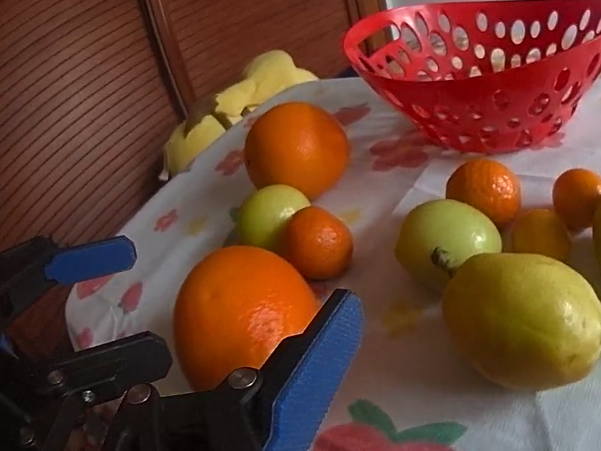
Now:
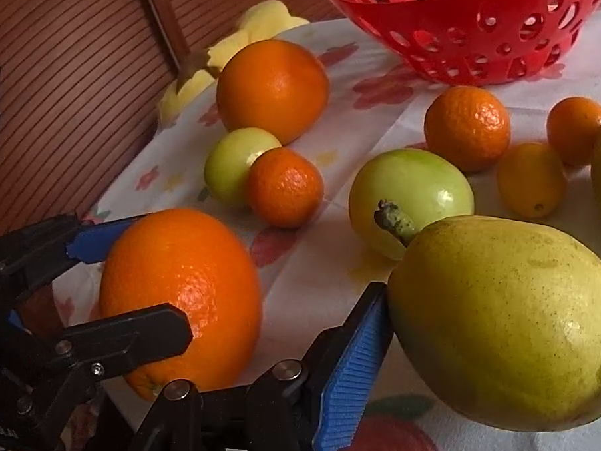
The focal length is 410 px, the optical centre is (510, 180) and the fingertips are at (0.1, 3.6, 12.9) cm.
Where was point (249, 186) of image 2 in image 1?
[286, 240]
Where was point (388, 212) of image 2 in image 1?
[441, 253]
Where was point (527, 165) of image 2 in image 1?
[537, 228]
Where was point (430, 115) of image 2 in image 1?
[451, 184]
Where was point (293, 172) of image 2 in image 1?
[329, 230]
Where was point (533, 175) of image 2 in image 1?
[542, 237]
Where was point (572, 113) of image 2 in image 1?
[575, 183]
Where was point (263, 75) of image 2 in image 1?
[292, 137]
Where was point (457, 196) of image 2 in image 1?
[489, 238]
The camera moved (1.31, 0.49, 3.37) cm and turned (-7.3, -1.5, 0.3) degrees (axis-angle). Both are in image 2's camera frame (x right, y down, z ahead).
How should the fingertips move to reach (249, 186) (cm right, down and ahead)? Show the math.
Match in image 1: (286, 240)
Lens distortion: too large to triangulate
Depth by eye ≈ 18.7 cm
Right of the camera ≈ -13.9 cm
Down from the camera ≈ 0.3 cm
From the fingertips = (right, down, depth) − fingertips = (-13.9, 0.3, 18.7) − (0.1, 3.6, 12.9) = (-14.0, -3.3, 5.8) cm
Would the fingertips close on that exact spot? no
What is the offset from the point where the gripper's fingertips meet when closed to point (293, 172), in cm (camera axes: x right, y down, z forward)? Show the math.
Match in image 1: (329, 230)
Lens distortion: too large to triangulate
Depth by eye ≈ 19.3 cm
Right of the camera ≈ -11.3 cm
Down from the camera ≈ -0.4 cm
From the fingertips = (right, down, depth) − fingertips = (-11.3, -0.4, 19.3) − (0.1, 3.6, 12.9) = (-11.4, -4.0, 6.4) cm
Would the fingertips close on that exact spot? no
